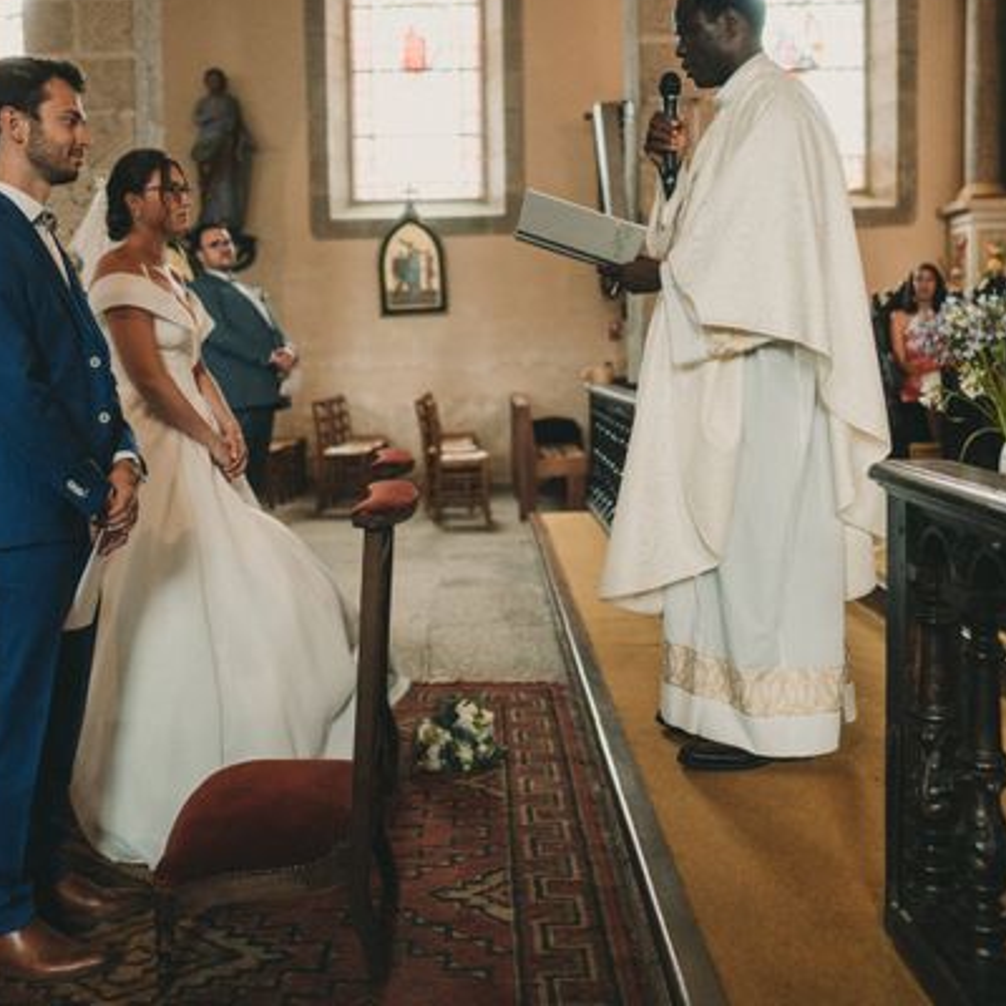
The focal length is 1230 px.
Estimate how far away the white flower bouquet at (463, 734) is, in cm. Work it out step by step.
Edge pixels: (412, 749), (503, 749)
Actual size parallel to the image plane ≈ 25.4 cm
Apparent size = 503 - 412 = 91 px
Depth = focal length × actual size / apparent size = 1230 × 25.4 / 91 = 343.3 cm
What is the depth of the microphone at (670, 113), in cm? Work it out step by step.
Edge pixels: (670, 70), (670, 199)
Actual size parallel to the image plane ≈ 33.3 cm
Apparent size = 199 - 70 = 129 px
Depth = focal length × actual size / apparent size = 1230 × 33.3 / 129 = 317.5 cm
